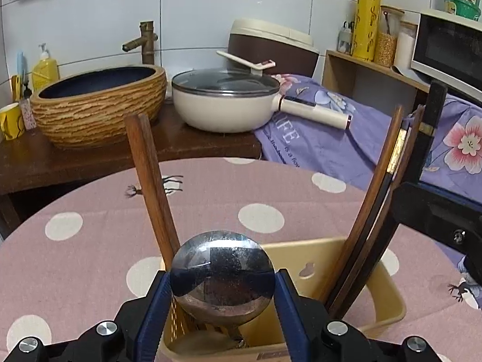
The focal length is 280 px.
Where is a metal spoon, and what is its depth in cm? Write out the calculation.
Position in the image: (220, 274)
Opposite edges: (177, 251), (266, 306)
Apparent span = √((266 - 177)² + (306 - 251)²) = 105 px
Real span ≈ 4.7 cm
Distance from the camera = focal length × real span / apparent span = 280 × 4.7 / 105 = 12.5 cm
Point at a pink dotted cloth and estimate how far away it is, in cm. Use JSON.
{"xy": [62, 274], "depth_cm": 32.6}
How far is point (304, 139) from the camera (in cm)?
67.1
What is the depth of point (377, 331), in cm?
13.2
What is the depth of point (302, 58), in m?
0.782
